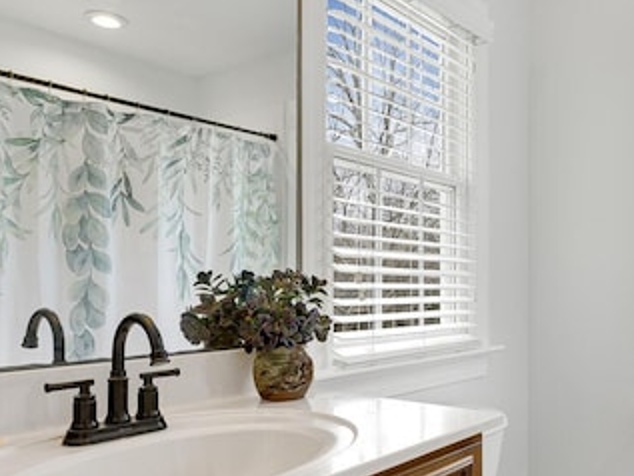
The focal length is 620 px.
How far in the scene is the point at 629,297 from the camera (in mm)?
2244

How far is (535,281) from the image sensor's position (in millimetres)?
2528

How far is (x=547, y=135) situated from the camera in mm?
2549

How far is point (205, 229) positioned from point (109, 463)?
0.60 meters

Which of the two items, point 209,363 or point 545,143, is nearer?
point 209,363

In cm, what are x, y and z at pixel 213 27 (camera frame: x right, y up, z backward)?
(-22, 48, -155)

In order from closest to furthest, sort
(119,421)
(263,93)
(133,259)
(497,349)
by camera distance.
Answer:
(119,421)
(133,259)
(263,93)
(497,349)

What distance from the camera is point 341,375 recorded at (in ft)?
5.64

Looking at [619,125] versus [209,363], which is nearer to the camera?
[209,363]

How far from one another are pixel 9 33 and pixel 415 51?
4.11ft

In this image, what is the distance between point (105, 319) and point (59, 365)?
0.41ft

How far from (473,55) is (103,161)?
1.52 meters

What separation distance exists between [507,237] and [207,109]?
4.56 ft

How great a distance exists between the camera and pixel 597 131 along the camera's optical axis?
2.40m

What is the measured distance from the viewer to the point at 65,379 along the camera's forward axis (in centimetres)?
120

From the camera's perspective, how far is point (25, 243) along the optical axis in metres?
1.20

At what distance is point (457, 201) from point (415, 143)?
0.30 meters

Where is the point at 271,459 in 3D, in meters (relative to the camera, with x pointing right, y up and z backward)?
(-0.08, -0.41, -1.17)

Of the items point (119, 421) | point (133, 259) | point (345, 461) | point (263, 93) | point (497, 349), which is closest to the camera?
point (345, 461)

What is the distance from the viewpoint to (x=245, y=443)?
1.18m

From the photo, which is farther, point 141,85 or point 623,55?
point 623,55

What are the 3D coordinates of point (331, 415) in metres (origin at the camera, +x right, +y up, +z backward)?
(0.03, -0.34, -1.19)

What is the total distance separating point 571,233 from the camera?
243 cm
